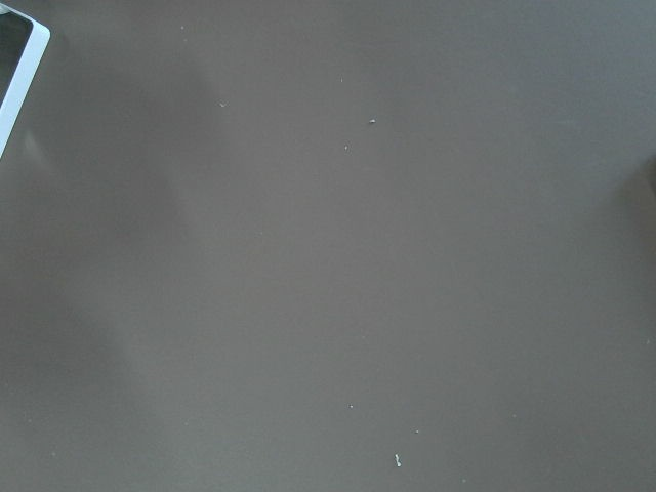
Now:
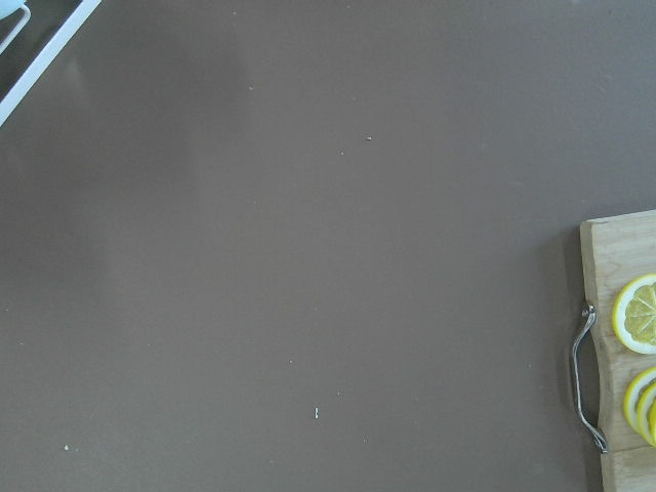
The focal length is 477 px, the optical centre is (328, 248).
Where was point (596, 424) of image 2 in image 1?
out of view
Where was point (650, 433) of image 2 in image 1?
out of view
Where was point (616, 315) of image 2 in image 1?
out of view
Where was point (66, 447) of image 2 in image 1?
out of view
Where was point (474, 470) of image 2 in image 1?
out of view
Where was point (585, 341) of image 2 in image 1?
out of view
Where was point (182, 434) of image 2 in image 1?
out of view
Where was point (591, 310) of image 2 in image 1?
out of view
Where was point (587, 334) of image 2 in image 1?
out of view
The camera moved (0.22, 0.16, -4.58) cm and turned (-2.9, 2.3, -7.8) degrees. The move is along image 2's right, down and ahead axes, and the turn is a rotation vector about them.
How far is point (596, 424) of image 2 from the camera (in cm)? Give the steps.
Match in image 1: out of view, so can't triangulate
Depth ≈ 36.3 cm
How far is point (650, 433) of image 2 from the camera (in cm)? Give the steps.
Match in image 1: out of view, so can't triangulate
Depth ≈ 33.7 cm
